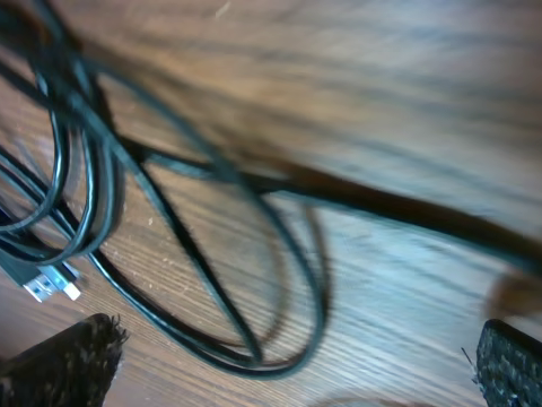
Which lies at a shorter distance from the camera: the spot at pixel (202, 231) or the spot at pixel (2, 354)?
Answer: spot at pixel (202, 231)
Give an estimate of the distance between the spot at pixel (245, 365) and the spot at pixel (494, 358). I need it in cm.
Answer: 12.0
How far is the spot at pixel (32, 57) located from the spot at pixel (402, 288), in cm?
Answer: 14.5
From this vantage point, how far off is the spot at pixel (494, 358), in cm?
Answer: 8.4
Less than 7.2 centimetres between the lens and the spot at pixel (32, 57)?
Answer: no
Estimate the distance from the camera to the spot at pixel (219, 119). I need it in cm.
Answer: 10.8
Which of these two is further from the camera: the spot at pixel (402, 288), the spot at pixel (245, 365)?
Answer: spot at pixel (245, 365)
